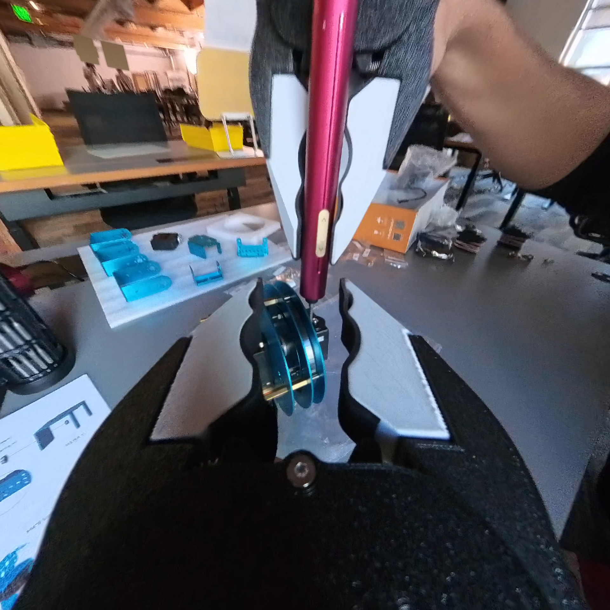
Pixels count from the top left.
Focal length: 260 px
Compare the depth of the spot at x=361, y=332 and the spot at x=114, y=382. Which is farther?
Looks like the spot at x=114, y=382.

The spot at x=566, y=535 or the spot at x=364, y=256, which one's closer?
The closer one is the spot at x=566, y=535.

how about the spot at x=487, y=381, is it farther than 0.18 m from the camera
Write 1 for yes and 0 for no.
1

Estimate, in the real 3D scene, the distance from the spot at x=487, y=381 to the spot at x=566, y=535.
Straight line: 0.192 m.

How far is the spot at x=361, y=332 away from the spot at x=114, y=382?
0.296 m

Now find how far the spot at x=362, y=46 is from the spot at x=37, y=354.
roughly 0.362 m

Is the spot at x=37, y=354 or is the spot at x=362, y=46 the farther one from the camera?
The spot at x=37, y=354 sits farther back.

